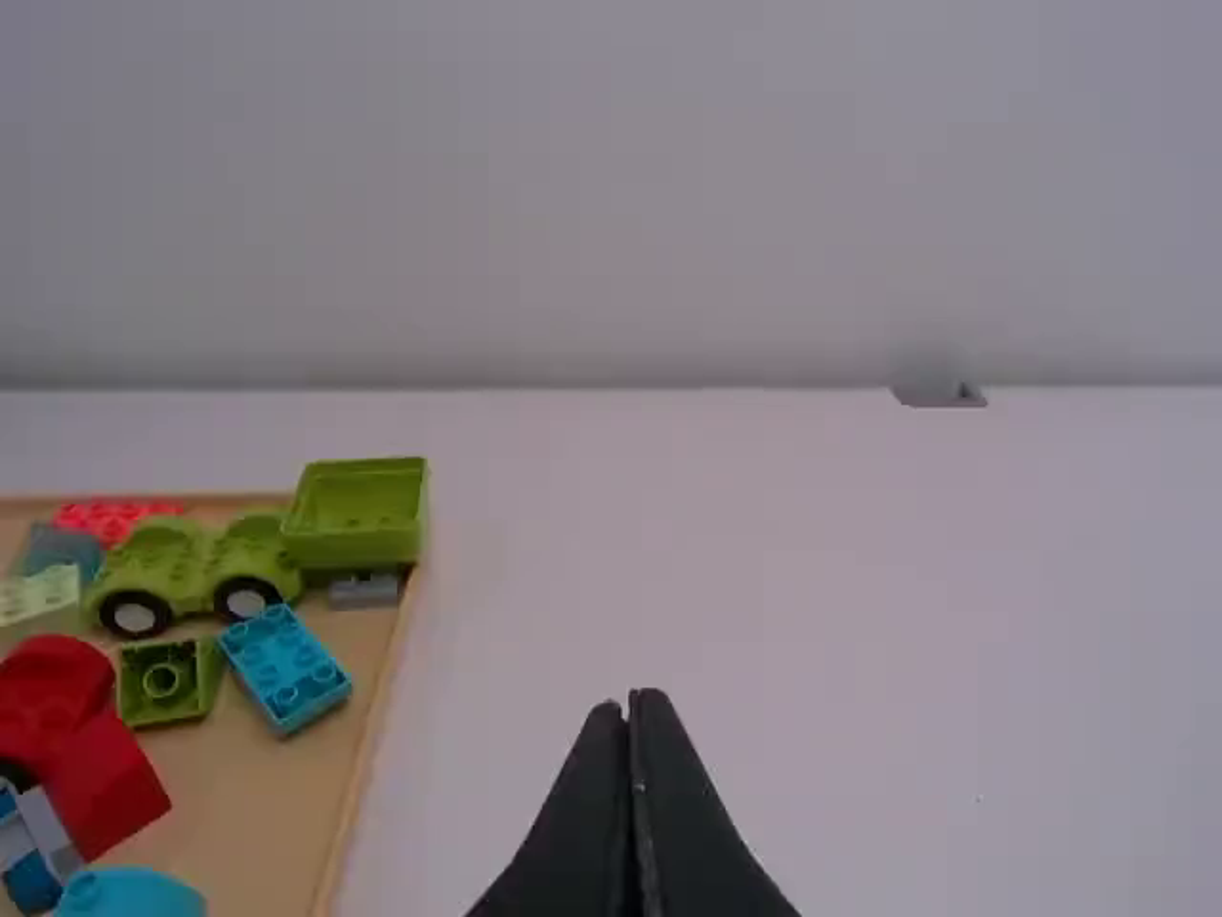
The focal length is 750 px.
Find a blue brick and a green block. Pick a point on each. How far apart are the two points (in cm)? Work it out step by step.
Blue brick: at (281, 663), depth ≈ 31.2 cm
Green block: at (167, 677), depth ≈ 31.1 cm
Difference across the image ≈ 4.9 cm
Depth difference = 31.2 − 31.1 = 0.1 cm
Straight-line distance = √(difference across the image² + depth difference²) = √(4.9² + 0.1²) = 4.9 cm
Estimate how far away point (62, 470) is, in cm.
46.6
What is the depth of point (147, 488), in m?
0.453
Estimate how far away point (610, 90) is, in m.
0.485
